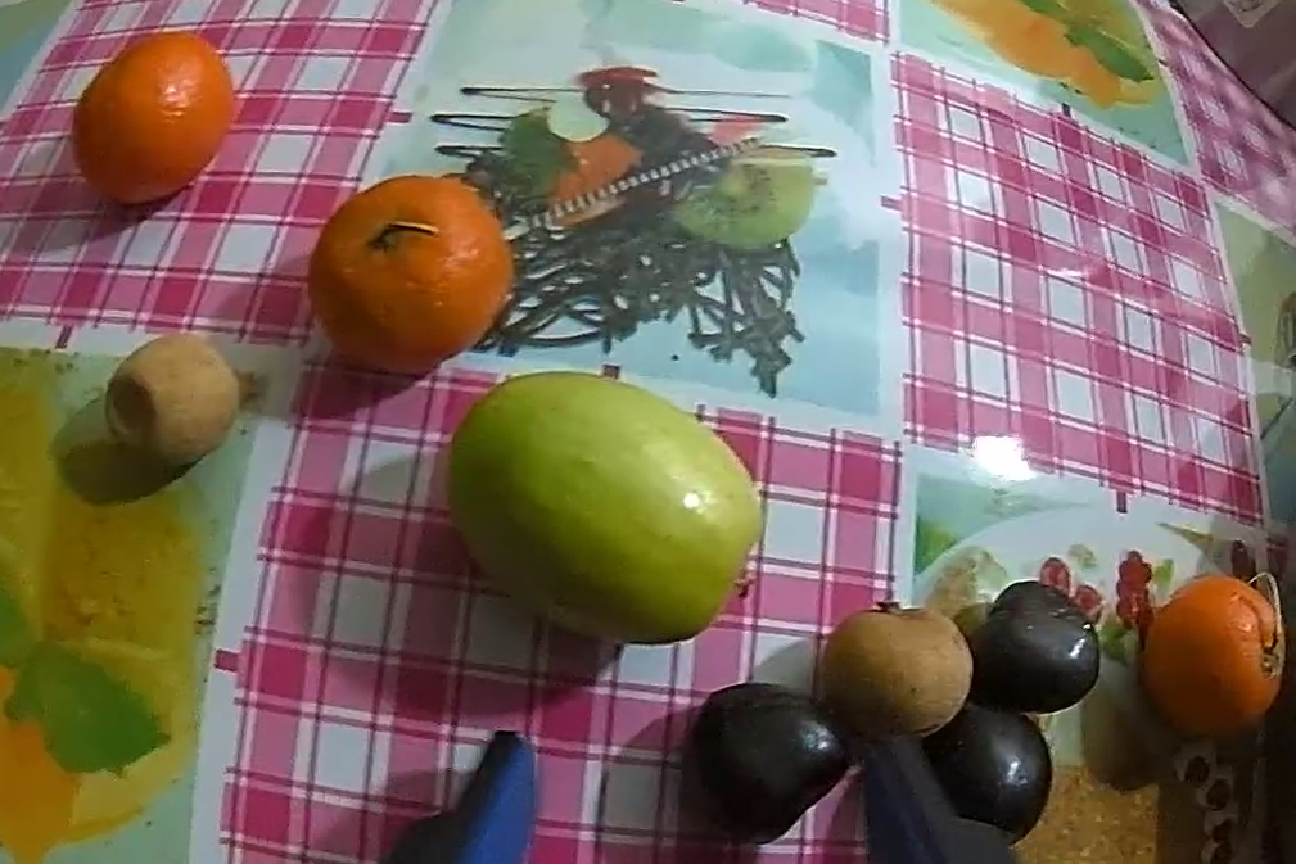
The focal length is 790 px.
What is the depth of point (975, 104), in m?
0.19
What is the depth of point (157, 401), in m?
0.11
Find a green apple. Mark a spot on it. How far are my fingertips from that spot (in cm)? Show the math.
Where the fingertips would meet: pixel (691, 748), depth ~ 13.1 cm
Green apple: pixel (597, 498), depth ~ 11.0 cm
Forward = object depth - fingertip depth = 11.0 - 13.1 = -2.1 cm
Right of the fingertips ~ -1.3 cm
Down from the fingertips ~ -4.1 cm
Straight-line distance = sqrt(forward**2 + right**2 + down**2) = sqrt((-2.1)**2 + (-1.3)**2 + (-4.1)**2) = 4.8 cm
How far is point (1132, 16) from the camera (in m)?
0.23
